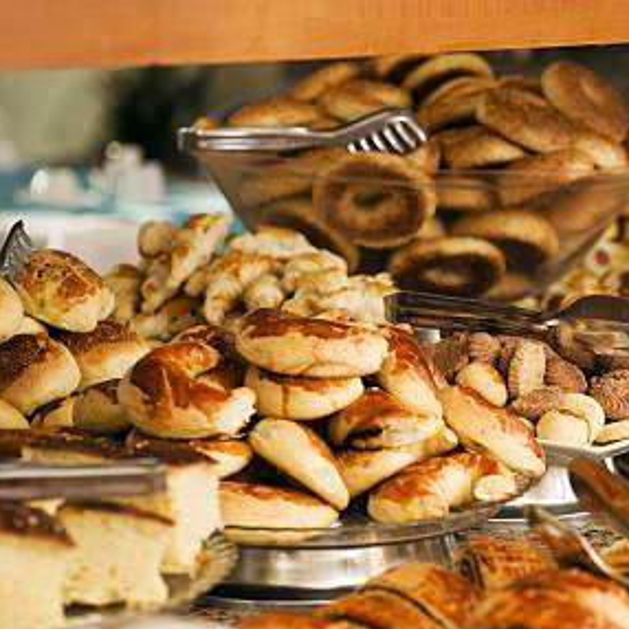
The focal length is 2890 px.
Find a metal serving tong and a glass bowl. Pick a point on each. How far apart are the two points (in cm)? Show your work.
Metal serving tong: pixel (544, 326), depth ~ 200.8 cm
Glass bowl: pixel (432, 214), depth ~ 220.9 cm
Gap across the image ~ 12.8 cm
Depth gap = 220.9 - 200.8 = 20.1 cm
Total distance = sqrt(gap across the image**2 + depth gap**2) = sqrt(12.8**2 + 20.1**2) = 23.8 cm
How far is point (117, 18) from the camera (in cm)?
152.9
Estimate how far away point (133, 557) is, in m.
1.53
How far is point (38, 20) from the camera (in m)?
1.49
